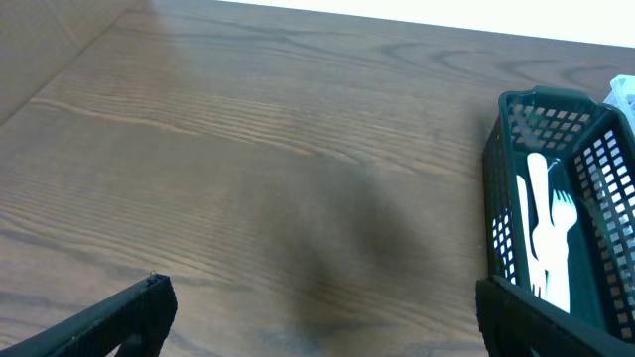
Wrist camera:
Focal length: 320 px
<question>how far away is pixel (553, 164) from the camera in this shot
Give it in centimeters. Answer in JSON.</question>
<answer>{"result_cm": 40.6}</answer>
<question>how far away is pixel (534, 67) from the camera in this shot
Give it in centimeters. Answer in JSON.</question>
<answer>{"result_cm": 51.7}</answer>
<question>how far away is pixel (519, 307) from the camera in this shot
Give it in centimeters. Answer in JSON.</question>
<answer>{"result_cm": 7.6}</answer>
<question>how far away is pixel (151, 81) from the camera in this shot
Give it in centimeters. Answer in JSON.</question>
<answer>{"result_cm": 51.4}</answer>
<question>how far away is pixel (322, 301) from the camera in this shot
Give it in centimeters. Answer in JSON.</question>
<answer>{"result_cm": 32.0}</answer>
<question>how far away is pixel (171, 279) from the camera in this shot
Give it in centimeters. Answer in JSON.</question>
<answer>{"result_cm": 33.5}</answer>
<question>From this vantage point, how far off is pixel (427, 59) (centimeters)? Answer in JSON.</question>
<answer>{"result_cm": 53.4}</answer>
